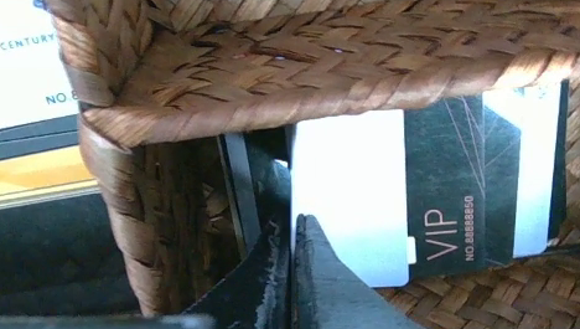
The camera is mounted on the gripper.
depth to the point at <222, 195>	16.8 cm.
the point at <332, 106> z distance from camera	8.3 cm.
greater camera distance (the point at <383, 61>, the point at <284, 9>)	The point at <284, 9>.
sensor-to-point at <381, 229> distance	17.7 cm.
camera depth of the point at <316, 252>	11.2 cm.
